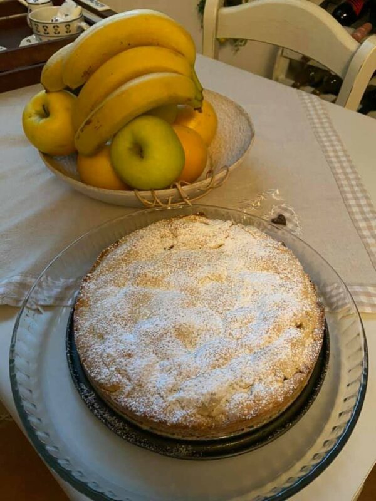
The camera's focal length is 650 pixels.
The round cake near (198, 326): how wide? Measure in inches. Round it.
Approx. 10 inches.
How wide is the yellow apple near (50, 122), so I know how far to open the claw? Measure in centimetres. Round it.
Approx. 8 centimetres.
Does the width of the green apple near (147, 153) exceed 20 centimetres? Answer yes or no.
No.
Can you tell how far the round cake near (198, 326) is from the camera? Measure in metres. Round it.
Approx. 0.63 metres.
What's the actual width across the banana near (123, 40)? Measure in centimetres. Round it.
Approx. 4 centimetres.
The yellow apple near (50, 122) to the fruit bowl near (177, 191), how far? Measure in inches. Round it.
Approx. 7 inches.
